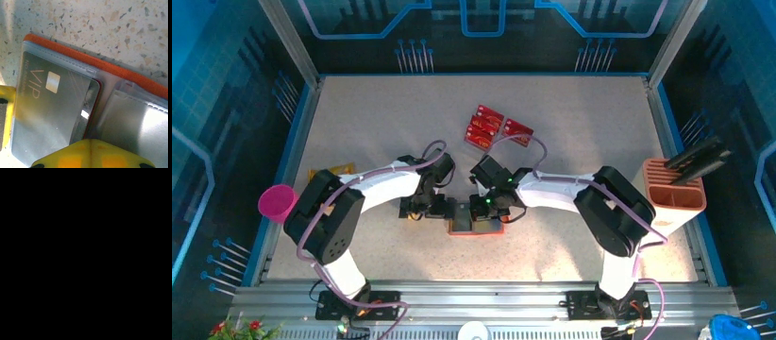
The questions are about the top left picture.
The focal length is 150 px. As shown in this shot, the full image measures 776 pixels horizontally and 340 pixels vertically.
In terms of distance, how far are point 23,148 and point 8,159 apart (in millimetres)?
41

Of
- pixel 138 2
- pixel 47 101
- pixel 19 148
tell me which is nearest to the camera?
pixel 138 2

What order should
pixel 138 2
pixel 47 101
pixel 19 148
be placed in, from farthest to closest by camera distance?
pixel 19 148 > pixel 47 101 > pixel 138 2

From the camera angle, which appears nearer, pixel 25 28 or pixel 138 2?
pixel 138 2

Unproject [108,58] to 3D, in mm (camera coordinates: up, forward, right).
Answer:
(13, 82, 13)

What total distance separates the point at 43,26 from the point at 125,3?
0.050 m

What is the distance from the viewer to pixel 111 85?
0.081m

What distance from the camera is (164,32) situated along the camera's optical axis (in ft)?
0.222

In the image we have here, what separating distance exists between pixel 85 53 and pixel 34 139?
2.87 inches

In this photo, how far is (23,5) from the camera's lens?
10.0 cm

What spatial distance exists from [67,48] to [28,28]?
1.28 inches

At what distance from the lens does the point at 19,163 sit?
13.9cm

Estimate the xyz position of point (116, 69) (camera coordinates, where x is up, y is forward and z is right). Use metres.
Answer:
(0.007, 0.079, 0.017)

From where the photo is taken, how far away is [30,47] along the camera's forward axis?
3.89 inches

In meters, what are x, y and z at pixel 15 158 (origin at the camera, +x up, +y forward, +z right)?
(-0.069, 0.140, -0.063)

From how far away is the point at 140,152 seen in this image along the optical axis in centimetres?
7.8

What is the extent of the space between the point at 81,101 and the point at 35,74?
3.6cm

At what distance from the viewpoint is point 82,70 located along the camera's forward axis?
3.33 inches

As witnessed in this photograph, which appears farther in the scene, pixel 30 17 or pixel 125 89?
pixel 30 17

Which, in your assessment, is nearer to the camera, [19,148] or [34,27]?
[34,27]

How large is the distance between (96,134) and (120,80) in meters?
0.035

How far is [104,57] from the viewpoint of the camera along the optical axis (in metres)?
0.083

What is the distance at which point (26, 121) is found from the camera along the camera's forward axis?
112 mm
